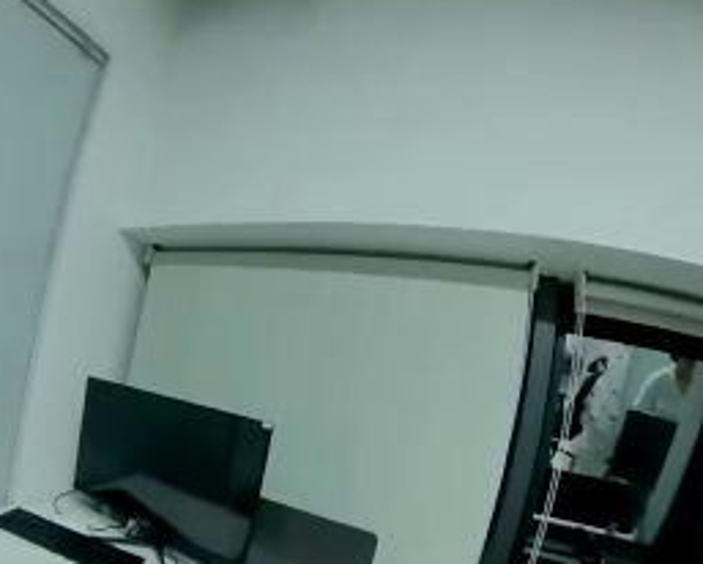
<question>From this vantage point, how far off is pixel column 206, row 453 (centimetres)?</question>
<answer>The camera sees pixel column 206, row 453 at a depth of 87.0 centimetres.</answer>
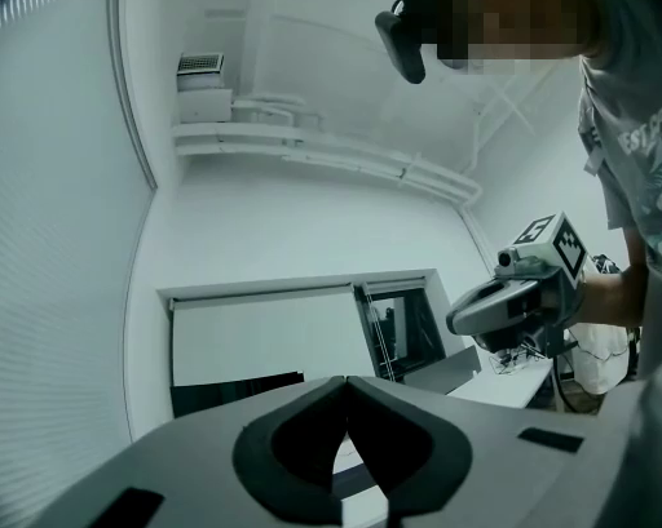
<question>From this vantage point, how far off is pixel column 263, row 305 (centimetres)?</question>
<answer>The camera sees pixel column 263, row 305 at a depth of 124.6 centimetres.</answer>
